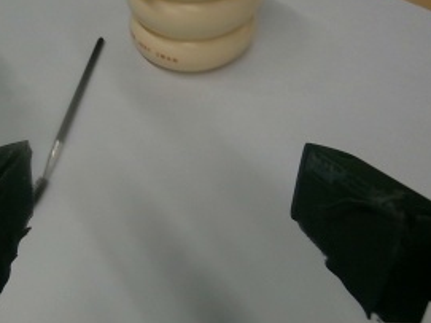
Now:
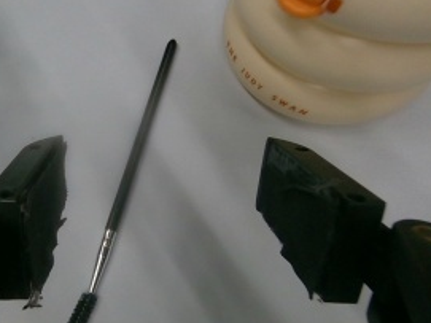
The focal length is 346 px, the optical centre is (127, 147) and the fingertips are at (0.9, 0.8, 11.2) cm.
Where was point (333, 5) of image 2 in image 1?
out of view
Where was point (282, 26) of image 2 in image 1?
[145, 3]
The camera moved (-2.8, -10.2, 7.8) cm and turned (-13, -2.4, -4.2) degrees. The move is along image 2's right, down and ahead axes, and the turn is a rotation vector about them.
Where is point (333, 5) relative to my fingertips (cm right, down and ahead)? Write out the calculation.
Match in image 1: out of view, so can't triangulate
Depth: about 10.4 cm
Right of the camera = (x - centre x) * depth / focal length = (333 - 127) * 10.4 / 346 = 6.2 cm
Down from the camera = (y - centre y) * depth / focal length = (5 - 147) * 10.4 / 346 = -4.3 cm
From the fingertips = (right, down, depth) - fingertips = (6.2, -4.3, 10.4) - (0.9, 0.8, 11.2) = (5.3, -5.1, -0.8) cm
Between the fingers? no
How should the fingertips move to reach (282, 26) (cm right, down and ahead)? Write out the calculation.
Match in image 1: (145, 3)
Lens distortion: small
Without the rotation = (145, 3) rotated by (13, 2.4, 4.2) degrees = (178, -99)
Shift in y = -99 - 26 = -125 px
Pixels from centre = -99 - 147 = -246 px
Depth = (focal length * move down - pixels from centre * move ahead) / shift = (346 * (-10.2) - (-246) * 7.8) / (-125) = (-3529.2 - (-1918.8)) / (-125) = -1610.4 / (-125) = 12.9 cm
Right of the camera = (x - centre x) * depth / focal length = (282 - 127) * 12.9 / 346 = 5.8 cm
Down from the camera = (y - centre y) * depth / focal length = (26 - 147) * 12.9 / 346 = -4.5 cm
From the fingertips = (right, down, depth) - fingertips = (5.8, -4.5, 12.9) - (0.9, 0.8, 11.2) = (4.9, -5.3, 1.7) cm
Between the fingers? no
